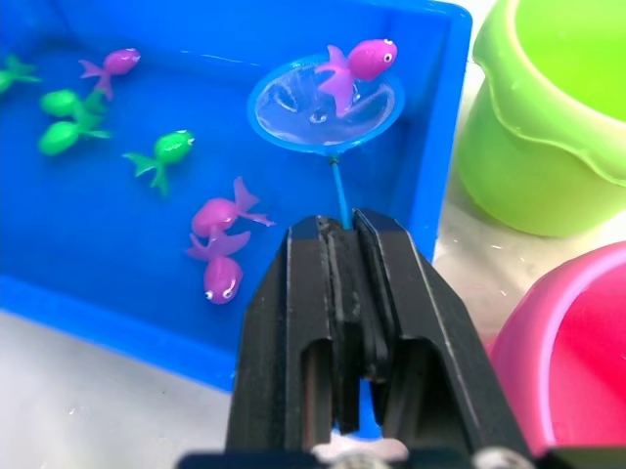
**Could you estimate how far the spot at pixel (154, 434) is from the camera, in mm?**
approx. 173 millimetres

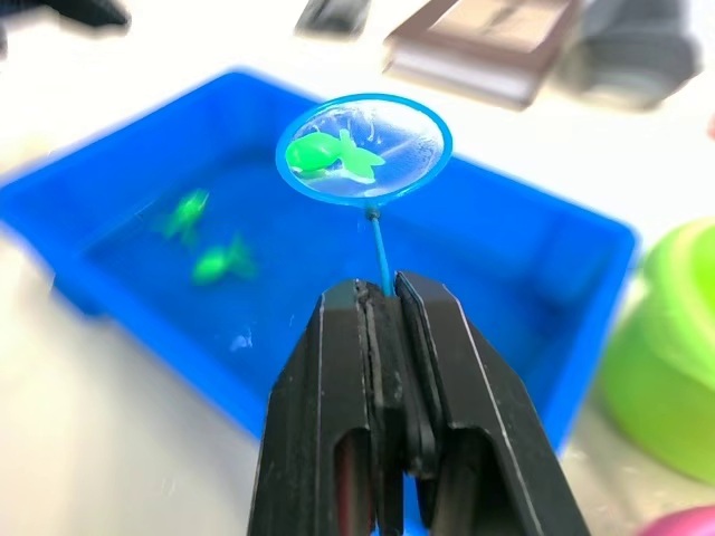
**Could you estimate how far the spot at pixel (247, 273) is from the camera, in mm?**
approx. 274 millimetres

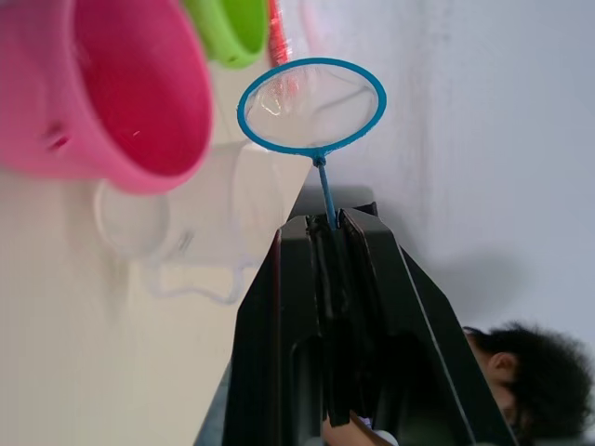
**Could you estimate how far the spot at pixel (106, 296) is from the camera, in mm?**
approx. 251 millimetres

